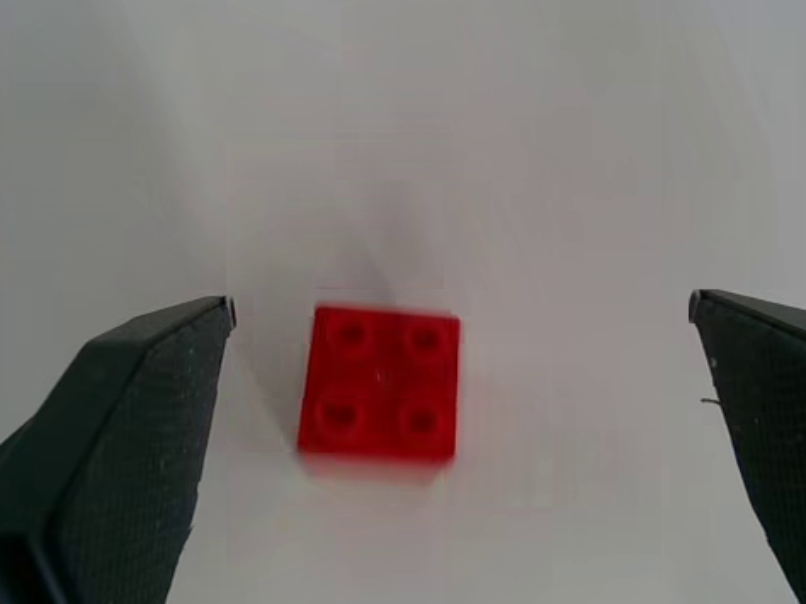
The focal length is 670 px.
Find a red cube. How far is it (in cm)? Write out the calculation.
Position in the image: (381, 381)
Opposite edges: (306, 378), (458, 392)
Span in the image = sqrt((458 - 306)^2 + (392 - 378)^2) = 153 px
Real span ≈ 3.1 cm
Depth = focal length * real span / span in the image = 670 * 3.1 / 153 = 13.6 cm
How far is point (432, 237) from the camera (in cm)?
17.6
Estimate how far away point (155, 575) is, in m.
0.07
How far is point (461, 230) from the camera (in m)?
0.18
